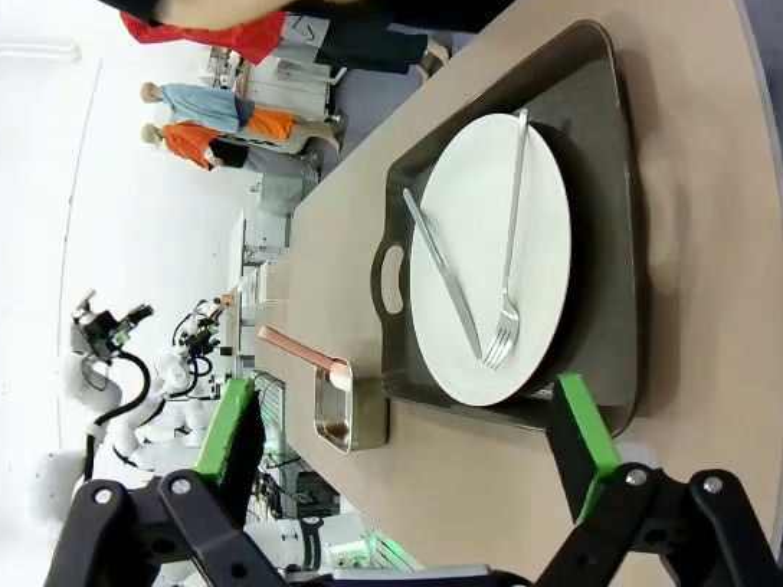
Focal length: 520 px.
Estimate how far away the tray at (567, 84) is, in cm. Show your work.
True size ~ 29.6 cm
Edge pixels: (508, 72), (508, 423)
Size in pixels = 423 - 72 = 351 px
Depth = focal length * true size / size in pixels = 520 * 29.6 / 351 = 43.9 cm
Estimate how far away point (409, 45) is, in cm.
247.7
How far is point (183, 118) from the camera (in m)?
4.006
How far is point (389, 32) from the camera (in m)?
2.427
